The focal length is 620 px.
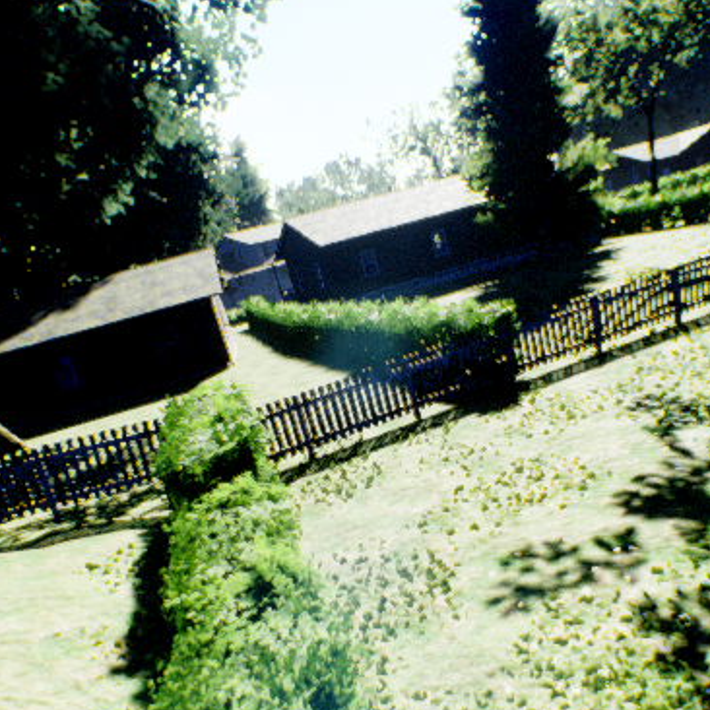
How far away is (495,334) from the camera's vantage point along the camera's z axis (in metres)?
14.3

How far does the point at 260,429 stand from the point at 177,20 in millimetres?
21758

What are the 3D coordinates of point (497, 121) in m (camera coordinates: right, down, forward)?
(8.48, -13.46, 39.03)

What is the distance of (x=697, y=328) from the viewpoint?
14.9 meters

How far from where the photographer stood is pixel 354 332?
22.7 metres

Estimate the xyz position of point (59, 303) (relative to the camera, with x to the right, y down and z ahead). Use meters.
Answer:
(-14.90, -2.33, 32.24)

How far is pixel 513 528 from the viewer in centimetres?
773

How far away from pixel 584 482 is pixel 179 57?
22189 mm

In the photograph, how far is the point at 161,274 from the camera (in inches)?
1304

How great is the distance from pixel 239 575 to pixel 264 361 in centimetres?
2526

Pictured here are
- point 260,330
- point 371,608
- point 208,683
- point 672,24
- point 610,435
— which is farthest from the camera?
point 672,24

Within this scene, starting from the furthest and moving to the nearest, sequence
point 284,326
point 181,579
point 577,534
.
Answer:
point 284,326, point 577,534, point 181,579

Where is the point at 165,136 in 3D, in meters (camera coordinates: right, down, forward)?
(-7.86, -8.81, 27.59)

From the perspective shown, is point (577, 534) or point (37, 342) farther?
point (37, 342)

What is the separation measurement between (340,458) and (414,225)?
1199 inches

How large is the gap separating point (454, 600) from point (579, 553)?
1.54 m

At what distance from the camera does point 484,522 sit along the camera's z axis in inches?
319

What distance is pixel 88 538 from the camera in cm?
1044

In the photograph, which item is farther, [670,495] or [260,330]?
[260,330]

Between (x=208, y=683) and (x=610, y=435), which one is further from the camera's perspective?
(x=610, y=435)

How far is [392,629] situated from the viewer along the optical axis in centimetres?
619

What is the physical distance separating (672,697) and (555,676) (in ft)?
2.95

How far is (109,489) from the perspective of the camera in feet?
38.3
